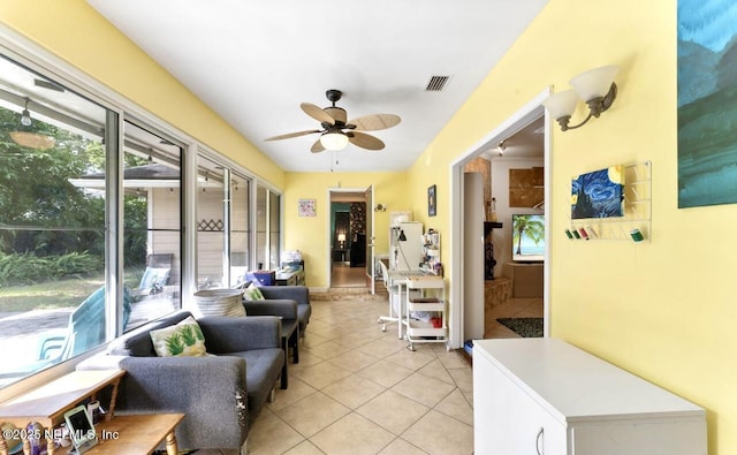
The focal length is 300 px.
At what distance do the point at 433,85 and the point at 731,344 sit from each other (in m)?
2.46

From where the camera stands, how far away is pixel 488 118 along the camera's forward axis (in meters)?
2.50

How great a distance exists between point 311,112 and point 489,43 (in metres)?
1.37

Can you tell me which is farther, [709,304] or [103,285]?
[103,285]

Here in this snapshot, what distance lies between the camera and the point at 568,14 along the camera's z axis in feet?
5.08

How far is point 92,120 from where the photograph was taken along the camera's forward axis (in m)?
1.84

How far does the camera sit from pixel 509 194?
5.71 metres

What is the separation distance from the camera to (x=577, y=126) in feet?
4.72

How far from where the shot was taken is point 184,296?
2.81m

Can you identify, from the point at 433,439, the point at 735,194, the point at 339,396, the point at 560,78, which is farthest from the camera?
the point at 339,396

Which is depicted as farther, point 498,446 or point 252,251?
point 252,251

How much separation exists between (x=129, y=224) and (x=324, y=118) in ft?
5.40

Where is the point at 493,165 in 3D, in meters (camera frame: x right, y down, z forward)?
(2.40, -1.20, 5.71)

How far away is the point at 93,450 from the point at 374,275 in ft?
16.1

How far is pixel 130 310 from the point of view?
2.13 metres

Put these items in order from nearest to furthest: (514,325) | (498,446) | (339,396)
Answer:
(498,446)
(339,396)
(514,325)

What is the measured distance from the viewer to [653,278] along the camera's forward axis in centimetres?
112

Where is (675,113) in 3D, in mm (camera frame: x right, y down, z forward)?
(1077, -400, 1041)

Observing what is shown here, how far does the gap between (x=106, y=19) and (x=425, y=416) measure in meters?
3.34

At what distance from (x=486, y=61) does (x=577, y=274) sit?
67.1 inches

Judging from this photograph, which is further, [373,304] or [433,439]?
[373,304]

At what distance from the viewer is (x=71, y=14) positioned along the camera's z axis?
62.1 inches

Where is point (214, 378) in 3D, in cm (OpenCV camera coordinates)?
(-82, 81, 159)
